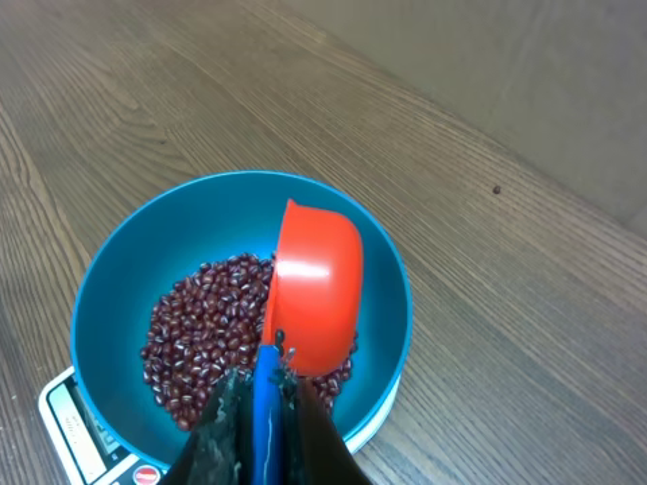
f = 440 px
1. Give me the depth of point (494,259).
About 360mm
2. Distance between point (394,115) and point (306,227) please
About 341mm
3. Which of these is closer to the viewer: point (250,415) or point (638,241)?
Point (250,415)
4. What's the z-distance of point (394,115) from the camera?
About 464mm
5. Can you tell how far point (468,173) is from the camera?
About 417mm
